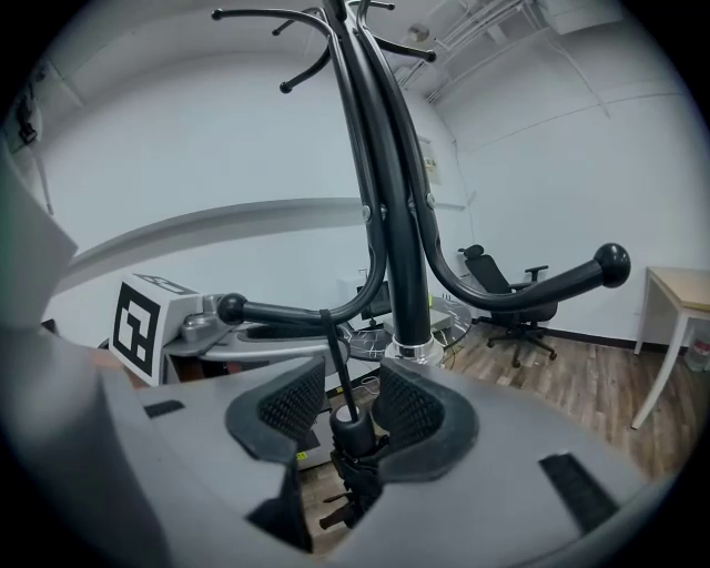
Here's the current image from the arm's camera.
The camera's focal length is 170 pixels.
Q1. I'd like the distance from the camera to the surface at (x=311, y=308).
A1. 42.4 inches.

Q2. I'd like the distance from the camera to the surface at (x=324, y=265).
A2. 43.8 inches.

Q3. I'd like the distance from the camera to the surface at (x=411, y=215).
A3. 4.5 inches.

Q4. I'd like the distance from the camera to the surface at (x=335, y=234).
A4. 45.1 inches.

